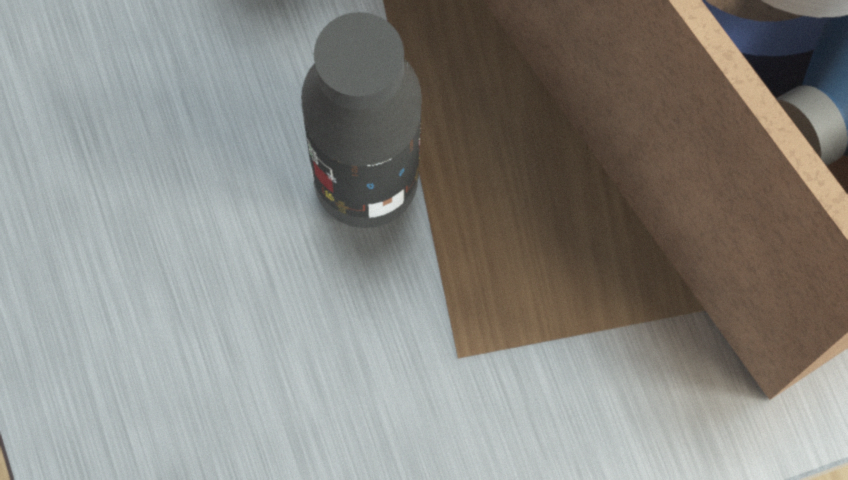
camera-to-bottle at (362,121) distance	58.6 centimeters
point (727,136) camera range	55.5 centimeters
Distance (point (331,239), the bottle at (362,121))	11.2 centimeters
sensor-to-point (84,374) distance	67.3 centimeters
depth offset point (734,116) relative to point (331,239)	-15.0 centimeters
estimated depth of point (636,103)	61.7 centimeters
